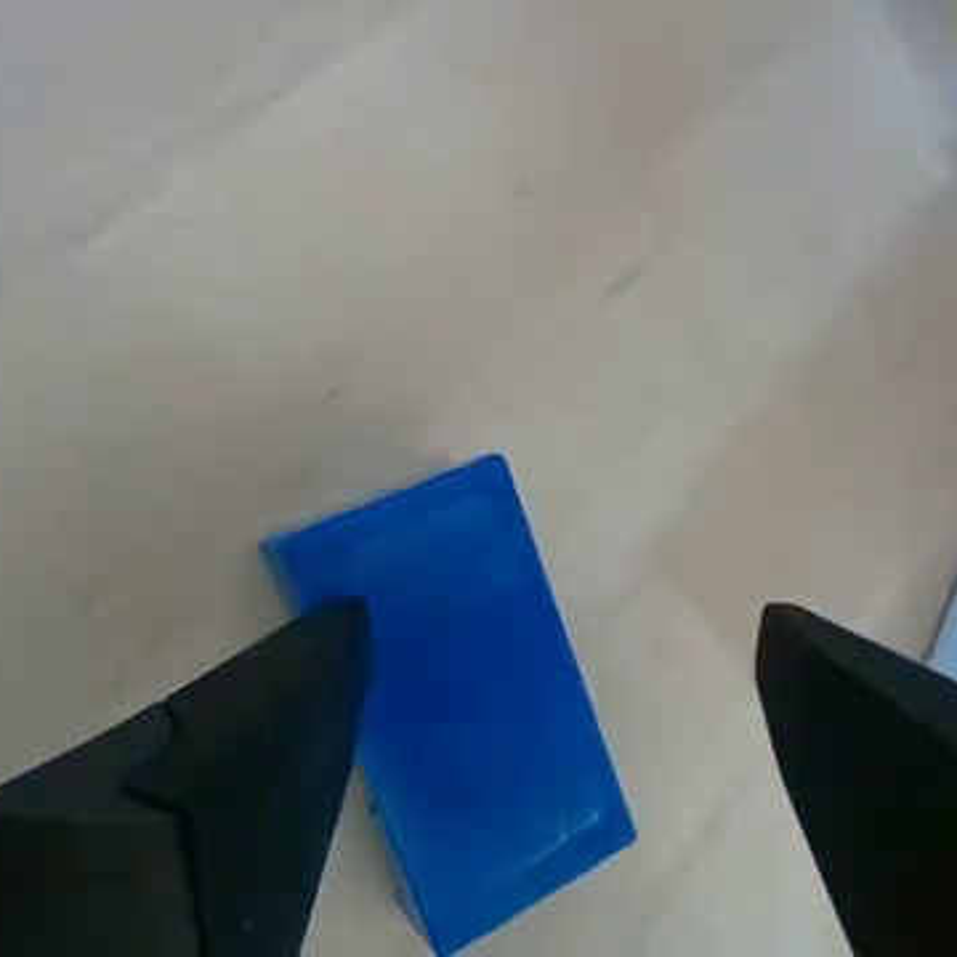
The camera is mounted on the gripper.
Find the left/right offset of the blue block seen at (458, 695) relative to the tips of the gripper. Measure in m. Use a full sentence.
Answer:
The side-to-side move that centers the gripper on the blue block seen at (458, 695) is 0.013 m to the left.
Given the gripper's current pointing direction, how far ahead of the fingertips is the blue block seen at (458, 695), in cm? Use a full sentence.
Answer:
Depth-wise, along the approach, the blue block seen at (458, 695) lies in front of the fingers by 0.6 cm.
